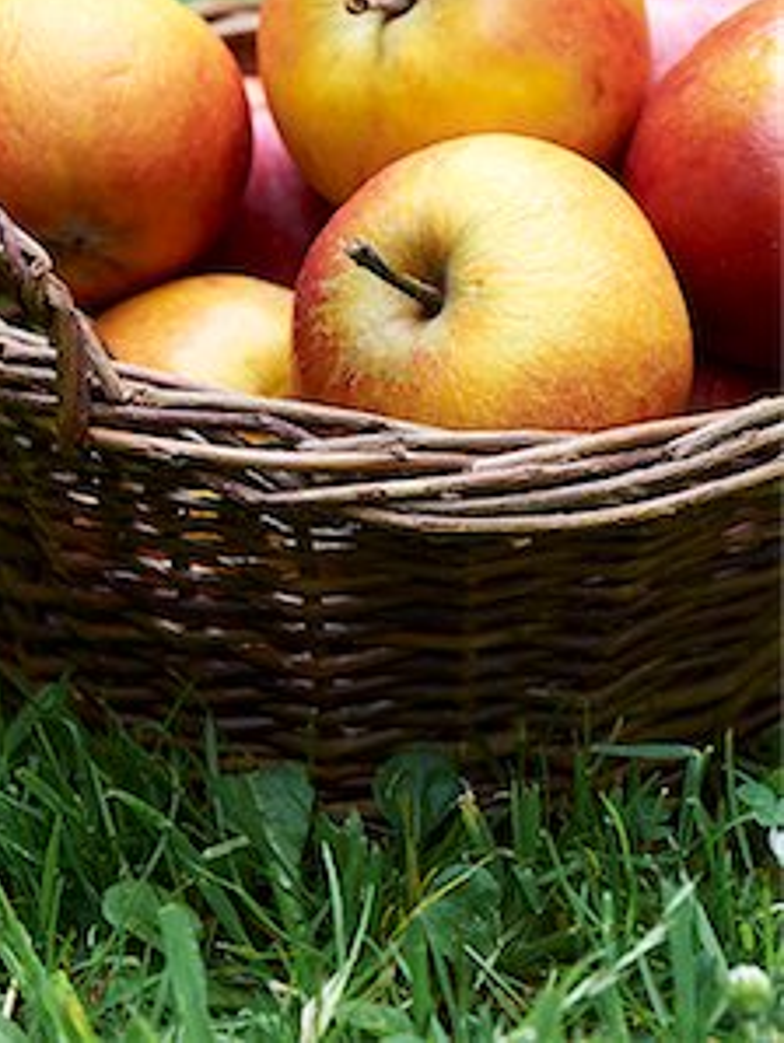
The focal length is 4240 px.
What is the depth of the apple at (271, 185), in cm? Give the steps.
Edge pixels: (256, 77), (216, 270)
Real span ≈ 3.9 cm
Apparent span = √((256 − 216)² + (270 − 77)²) = 197 px
Depth = focal length × real span / apparent span = 4240 × 3.9 / 197 = 83.9 cm
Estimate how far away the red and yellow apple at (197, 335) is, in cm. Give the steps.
Edge pixels: (95, 325), (293, 354)
Real span ≈ 3.7 cm
Apparent span = √((293 − 95)² + (354 − 325)²) = 200 px
Depth = focal length × real span / apparent span = 4240 × 3.7 / 200 = 78.4 cm
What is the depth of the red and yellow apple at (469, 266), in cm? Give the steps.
Edge pixels: (293, 305), (687, 305)
Real span ≈ 6.9 cm
Apparent span = 687 − 293 = 394 px
Depth = focal length × real span / apparent span = 4240 × 6.9 / 394 = 74.3 cm
